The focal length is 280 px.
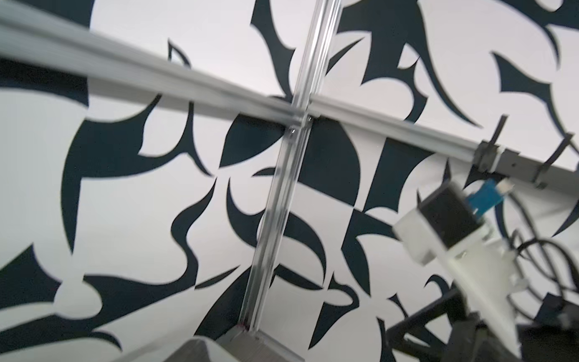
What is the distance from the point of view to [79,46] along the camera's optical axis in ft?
0.779

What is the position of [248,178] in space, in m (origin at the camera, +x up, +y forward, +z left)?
(0.003, 0.492, 0.064)

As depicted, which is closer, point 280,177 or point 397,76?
point 397,76

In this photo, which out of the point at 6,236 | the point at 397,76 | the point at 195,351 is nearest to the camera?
the point at 195,351

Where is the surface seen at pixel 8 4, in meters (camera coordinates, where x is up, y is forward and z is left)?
(0.097, 0.204, 0.164)

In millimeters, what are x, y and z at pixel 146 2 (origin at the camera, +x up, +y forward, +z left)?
(149, 285, 124)

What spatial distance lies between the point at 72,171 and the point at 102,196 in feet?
0.118

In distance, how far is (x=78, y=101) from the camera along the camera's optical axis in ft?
0.901

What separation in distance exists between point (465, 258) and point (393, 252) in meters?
0.345

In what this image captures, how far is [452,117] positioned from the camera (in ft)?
1.360

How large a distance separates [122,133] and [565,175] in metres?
0.533

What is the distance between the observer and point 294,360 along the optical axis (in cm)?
54.3

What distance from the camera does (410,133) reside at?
42.9 centimetres

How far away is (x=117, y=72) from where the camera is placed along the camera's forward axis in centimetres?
26.3

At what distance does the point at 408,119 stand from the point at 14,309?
51.2 cm

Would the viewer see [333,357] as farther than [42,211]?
Yes

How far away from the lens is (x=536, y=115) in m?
0.357

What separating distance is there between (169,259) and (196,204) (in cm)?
7.8

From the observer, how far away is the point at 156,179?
0.356 metres

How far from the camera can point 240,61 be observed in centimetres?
39.3

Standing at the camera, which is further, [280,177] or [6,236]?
[280,177]

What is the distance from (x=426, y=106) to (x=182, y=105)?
0.355 metres

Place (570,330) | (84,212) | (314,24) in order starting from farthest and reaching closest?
(314,24) > (84,212) > (570,330)
